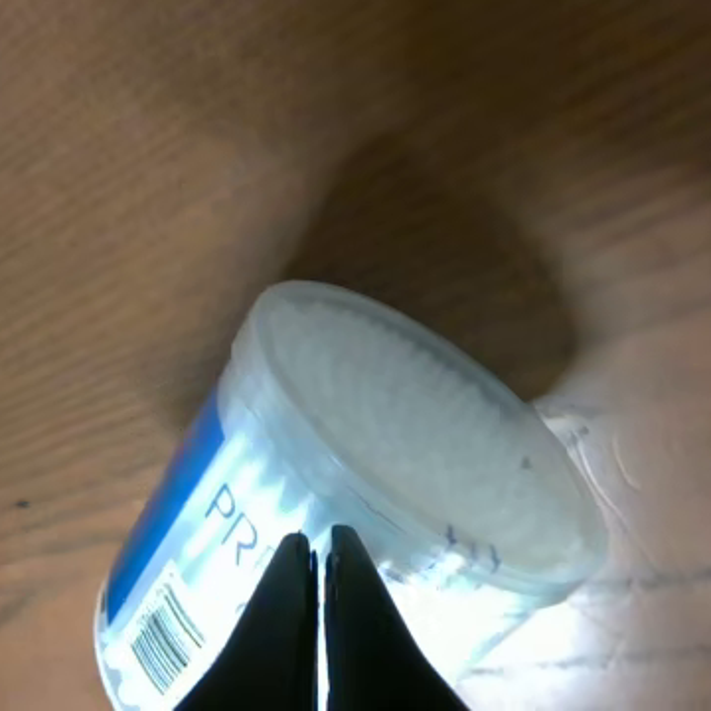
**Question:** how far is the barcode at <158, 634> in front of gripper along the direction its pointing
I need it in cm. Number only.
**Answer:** 1.9

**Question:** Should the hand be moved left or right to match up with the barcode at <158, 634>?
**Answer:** left

